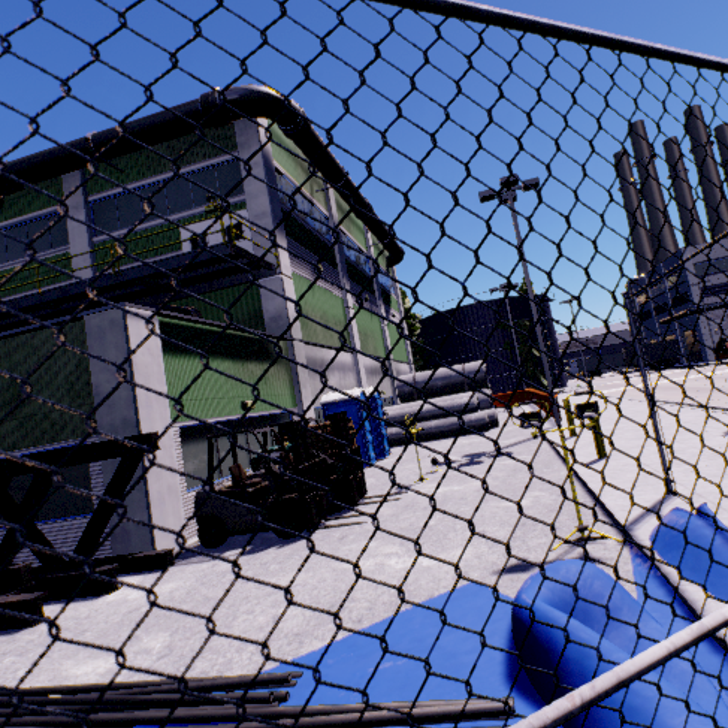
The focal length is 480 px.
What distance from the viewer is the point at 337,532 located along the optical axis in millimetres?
9150

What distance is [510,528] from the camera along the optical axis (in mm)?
7288

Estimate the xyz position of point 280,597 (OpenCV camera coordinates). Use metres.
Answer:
(-1.06, 3.03, 6.42)

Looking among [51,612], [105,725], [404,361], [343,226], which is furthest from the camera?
[404,361]

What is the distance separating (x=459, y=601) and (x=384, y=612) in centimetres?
85

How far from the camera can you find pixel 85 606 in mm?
7776

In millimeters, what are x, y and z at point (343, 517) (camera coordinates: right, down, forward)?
(-390, 3150, 9982)

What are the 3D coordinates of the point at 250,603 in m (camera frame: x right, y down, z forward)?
(-1.45, 3.10, 6.43)

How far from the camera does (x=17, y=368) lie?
10.9 metres

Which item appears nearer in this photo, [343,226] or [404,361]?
[343,226]

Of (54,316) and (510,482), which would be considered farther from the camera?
(54,316)

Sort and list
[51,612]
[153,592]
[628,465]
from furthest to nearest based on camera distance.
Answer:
[628,465], [51,612], [153,592]

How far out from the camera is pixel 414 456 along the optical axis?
18.4 meters

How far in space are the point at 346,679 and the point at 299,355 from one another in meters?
14.4

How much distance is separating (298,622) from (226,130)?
18601 millimetres

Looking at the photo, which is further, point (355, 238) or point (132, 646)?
point (355, 238)

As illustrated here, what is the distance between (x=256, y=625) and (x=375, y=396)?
14663 mm

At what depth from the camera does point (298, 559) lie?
7930mm

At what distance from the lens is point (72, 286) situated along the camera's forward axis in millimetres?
16486

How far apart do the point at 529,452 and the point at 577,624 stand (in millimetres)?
11658

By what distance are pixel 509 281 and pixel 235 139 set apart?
2037cm

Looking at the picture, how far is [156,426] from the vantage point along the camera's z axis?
1017cm

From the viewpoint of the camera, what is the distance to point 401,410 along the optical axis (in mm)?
24642
